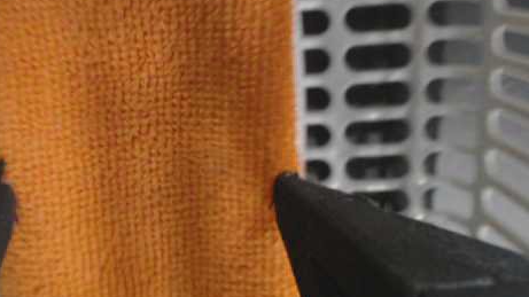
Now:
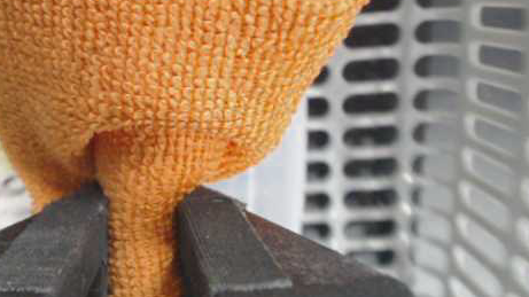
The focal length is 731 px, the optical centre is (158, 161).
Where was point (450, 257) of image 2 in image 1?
hidden
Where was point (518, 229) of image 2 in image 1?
out of view
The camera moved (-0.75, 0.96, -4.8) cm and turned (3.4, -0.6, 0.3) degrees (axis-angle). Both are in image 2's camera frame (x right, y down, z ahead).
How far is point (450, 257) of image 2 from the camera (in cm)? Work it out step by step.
Match in image 1: hidden, so can't triangulate
Depth ≈ 31.2 cm
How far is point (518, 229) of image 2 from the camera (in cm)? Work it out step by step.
Match in image 1: out of view, so can't triangulate
Depth ≈ 26.1 cm
